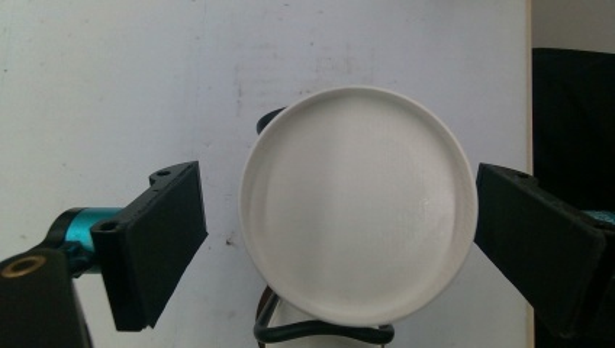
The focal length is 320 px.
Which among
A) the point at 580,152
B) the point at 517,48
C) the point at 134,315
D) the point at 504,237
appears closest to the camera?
the point at 134,315

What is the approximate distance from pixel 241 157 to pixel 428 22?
211mm

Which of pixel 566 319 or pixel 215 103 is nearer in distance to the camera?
pixel 566 319

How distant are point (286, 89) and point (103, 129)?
0.168 meters

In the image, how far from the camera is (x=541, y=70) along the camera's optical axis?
386mm

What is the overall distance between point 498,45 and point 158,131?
31.8cm

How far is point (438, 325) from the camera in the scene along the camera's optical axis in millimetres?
265

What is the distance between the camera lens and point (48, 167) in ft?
0.909

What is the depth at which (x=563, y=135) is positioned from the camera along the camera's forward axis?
404 millimetres

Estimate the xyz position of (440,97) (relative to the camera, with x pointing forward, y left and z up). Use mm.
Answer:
(283, -119, 68)

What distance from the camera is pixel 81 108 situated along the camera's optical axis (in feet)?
0.924

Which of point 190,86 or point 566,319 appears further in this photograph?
point 190,86

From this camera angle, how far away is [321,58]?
28.6cm

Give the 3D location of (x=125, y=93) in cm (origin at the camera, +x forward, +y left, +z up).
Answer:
(28.3, 16.5, 7.3)

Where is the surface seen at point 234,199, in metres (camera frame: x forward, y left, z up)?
(0.274, 0.064, -0.022)

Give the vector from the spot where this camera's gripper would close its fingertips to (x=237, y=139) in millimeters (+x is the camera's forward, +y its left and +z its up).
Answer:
(166, 72, 38)

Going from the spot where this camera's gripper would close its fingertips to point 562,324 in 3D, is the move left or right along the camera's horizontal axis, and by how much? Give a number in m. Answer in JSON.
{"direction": "right", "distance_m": 0.046}

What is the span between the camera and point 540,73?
386mm

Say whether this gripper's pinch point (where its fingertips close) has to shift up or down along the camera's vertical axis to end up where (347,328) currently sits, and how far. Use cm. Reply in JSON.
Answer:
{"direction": "down", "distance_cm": 6.2}

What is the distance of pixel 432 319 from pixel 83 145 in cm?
34.1

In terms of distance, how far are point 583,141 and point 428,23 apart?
284 mm

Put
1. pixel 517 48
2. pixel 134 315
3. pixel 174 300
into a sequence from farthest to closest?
pixel 517 48
pixel 174 300
pixel 134 315

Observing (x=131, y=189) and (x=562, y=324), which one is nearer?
(x=562, y=324)

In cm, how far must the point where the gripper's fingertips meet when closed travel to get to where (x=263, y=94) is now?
19.3

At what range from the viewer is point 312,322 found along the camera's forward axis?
0.473ft

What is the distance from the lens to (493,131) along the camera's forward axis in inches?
11.02

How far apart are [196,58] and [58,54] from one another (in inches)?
5.00
